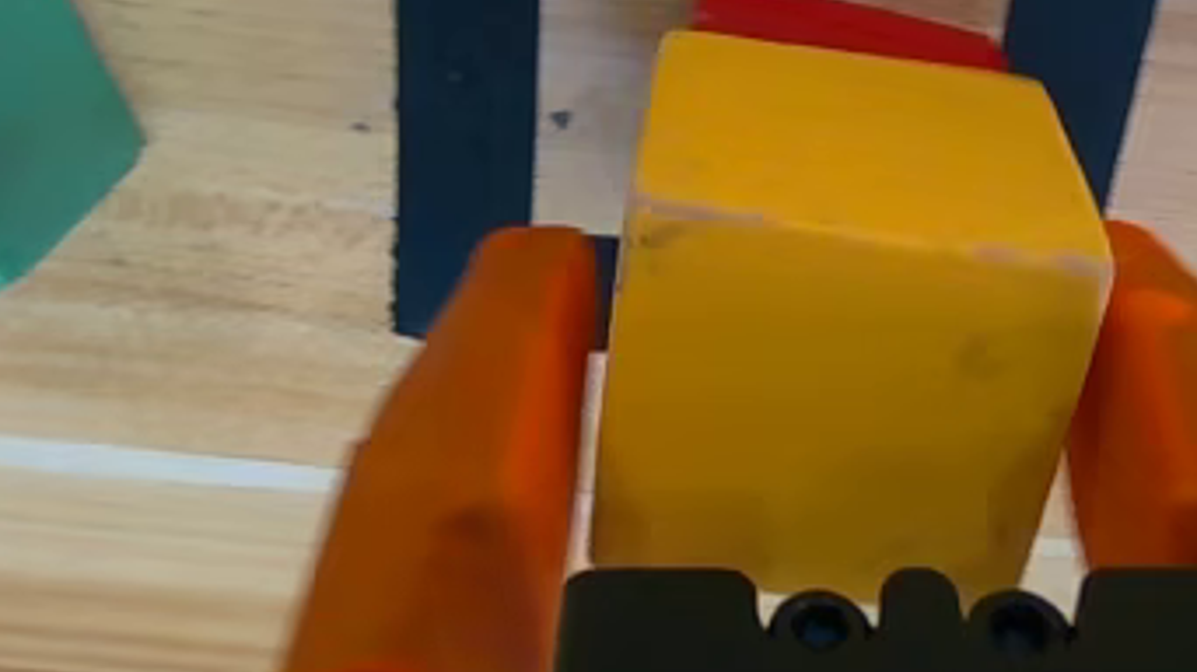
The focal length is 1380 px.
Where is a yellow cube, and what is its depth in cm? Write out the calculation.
Location: (852, 323)
Endpoints: (616, 288), (1086, 363)
Span in pixels = sqrt((1086 - 616)**2 + (363 - 288)**2) = 476 px
Actual span ~ 4.2 cm
Distance = focal length * actual span / span in pixels = 1380 * 4.2 / 476 = 12.2 cm
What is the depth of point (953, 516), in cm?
13.0
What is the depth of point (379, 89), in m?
0.19
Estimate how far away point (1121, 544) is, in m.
0.11
